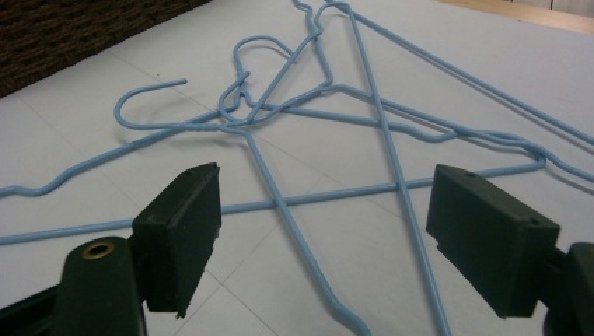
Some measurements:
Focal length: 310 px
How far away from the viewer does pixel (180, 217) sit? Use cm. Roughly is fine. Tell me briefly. From where the picture was taken, pixel (180, 217) is about 7 centimeters away.
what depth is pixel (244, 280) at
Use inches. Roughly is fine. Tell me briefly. In camera coordinates, pixel (244, 280) has a depth of 6 inches.
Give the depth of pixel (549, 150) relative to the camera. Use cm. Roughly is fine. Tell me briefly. Along the camera's viewing axis, pixel (549, 150) is 21 centimeters out.
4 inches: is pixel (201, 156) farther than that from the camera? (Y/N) Y
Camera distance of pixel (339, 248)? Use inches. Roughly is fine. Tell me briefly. The estimated depth of pixel (339, 248) from the camera is 7 inches.
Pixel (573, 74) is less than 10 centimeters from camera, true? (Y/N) N
